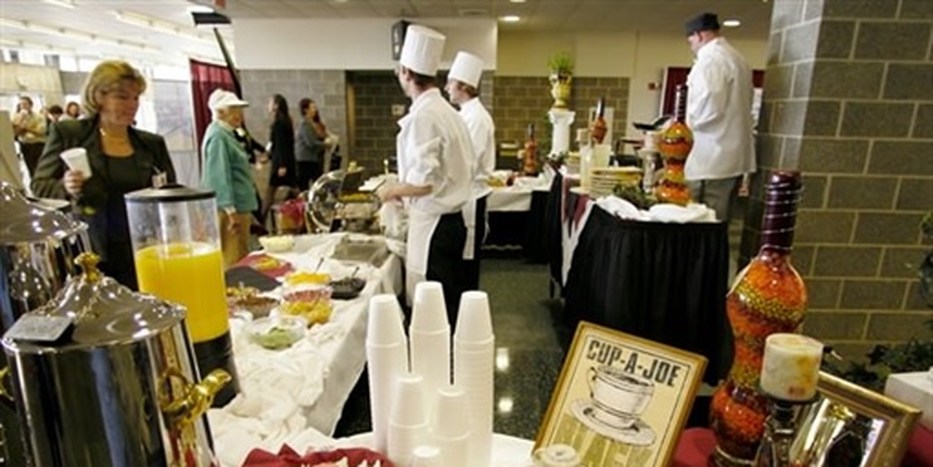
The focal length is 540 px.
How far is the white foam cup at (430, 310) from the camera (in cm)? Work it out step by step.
Endpoints: (429, 281), (429, 332)
Actual size: about 7.0 cm
Size in the image = 332 - 281 = 51 px
Distance = focal length * actual size / size in the image = 540 * 7.0 / 51 = 74.1 cm
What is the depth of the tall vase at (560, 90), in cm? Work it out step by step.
Endpoints: (560, 73), (560, 108)
Actual size: about 31.2 cm
Size in the image = 108 - 73 = 35 px
Distance = focal length * actual size / size in the image = 540 * 31.2 / 35 = 481.4 cm
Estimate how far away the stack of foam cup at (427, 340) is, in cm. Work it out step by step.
Endpoints: (430, 281), (429, 416)
Actual size: about 18.5 cm
Size in the image = sqrt((430 - 429)^2 + (416 - 281)^2) = 135 px
Distance = focal length * actual size / size in the image = 540 * 18.5 / 135 = 74.0 cm
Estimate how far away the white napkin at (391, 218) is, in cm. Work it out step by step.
Endpoints: (393, 201), (393, 238)
Actual size: about 17.5 cm
Size in the image = 238 - 201 = 37 px
Distance = focal length * actual size / size in the image = 540 * 17.5 / 37 = 255.4 cm
